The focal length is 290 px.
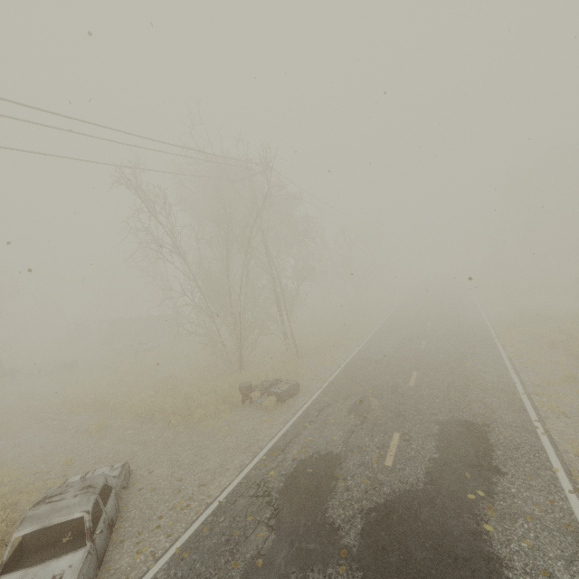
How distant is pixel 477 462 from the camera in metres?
7.21

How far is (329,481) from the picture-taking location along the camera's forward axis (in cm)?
719

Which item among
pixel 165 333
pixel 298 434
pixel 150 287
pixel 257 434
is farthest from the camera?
pixel 150 287

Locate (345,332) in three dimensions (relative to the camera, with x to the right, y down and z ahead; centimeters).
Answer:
(439, 339, 2283)

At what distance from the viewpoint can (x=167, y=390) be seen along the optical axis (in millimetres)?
14703

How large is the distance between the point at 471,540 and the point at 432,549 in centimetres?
77

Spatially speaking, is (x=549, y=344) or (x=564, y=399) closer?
(x=564, y=399)

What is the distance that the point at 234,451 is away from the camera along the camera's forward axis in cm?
938

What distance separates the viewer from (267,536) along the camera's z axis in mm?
5941

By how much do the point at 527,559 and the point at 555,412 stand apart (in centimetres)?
616

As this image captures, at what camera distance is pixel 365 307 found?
107ft

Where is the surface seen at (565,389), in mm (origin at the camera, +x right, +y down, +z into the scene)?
(10032, 3628, 10508)

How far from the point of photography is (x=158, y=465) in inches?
363

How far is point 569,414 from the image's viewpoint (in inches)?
355

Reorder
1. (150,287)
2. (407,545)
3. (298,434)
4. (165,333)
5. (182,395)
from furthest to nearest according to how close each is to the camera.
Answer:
(150,287) > (165,333) > (182,395) > (298,434) > (407,545)

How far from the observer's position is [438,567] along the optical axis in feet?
16.2

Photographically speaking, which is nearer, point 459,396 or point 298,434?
point 298,434

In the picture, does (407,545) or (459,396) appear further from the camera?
(459,396)

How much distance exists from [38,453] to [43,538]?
6.71 metres

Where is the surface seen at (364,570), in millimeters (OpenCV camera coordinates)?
(1295, 4874, 5023)
